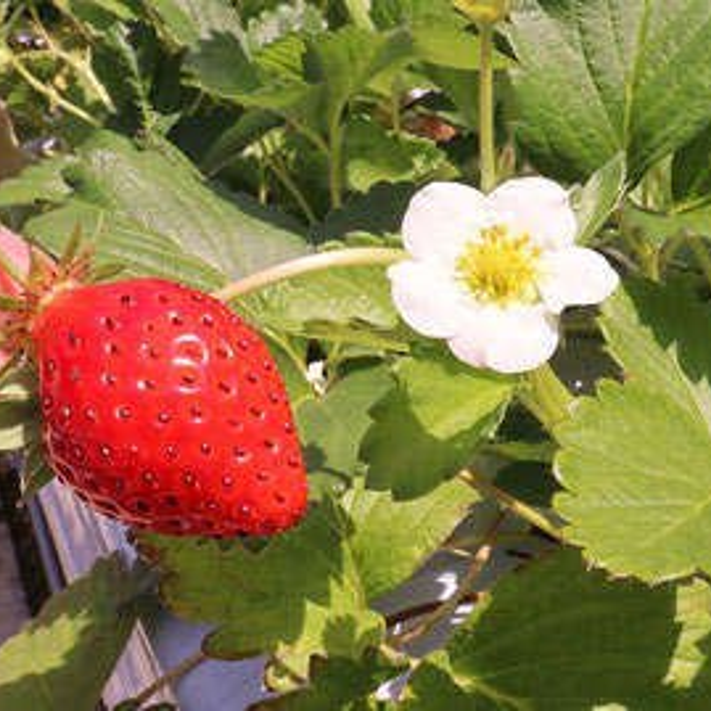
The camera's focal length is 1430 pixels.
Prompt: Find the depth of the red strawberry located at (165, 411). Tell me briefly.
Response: I'd estimate 7.7 inches.

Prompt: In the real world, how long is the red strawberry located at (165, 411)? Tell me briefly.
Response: 1.8 inches end to end.

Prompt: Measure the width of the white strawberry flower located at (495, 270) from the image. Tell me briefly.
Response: My estimate is 1.3 inches.

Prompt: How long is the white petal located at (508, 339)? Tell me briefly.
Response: It measures roughly 0.6 inches.

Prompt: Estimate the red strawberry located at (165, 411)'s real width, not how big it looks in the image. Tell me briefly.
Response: roughly 1.3 inches

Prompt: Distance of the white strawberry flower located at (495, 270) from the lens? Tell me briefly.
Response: 7.9 inches.

